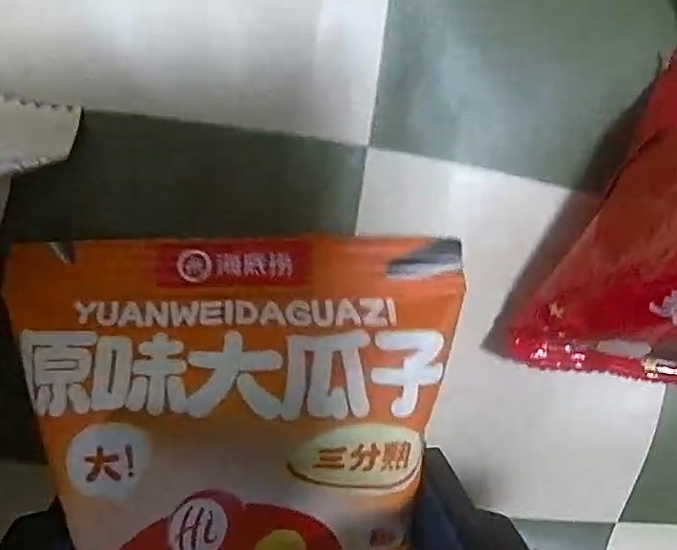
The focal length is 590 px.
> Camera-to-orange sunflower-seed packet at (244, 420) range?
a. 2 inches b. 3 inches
b.
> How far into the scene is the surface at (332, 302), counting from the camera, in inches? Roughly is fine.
4 inches
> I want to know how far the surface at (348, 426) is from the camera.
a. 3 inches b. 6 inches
a.
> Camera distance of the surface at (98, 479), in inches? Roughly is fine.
3 inches
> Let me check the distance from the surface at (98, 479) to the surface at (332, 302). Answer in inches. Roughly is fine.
2 inches
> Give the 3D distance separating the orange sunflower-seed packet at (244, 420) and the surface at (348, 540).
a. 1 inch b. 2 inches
a.
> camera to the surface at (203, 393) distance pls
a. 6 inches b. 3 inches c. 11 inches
b.
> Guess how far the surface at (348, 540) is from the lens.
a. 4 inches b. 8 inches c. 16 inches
a.
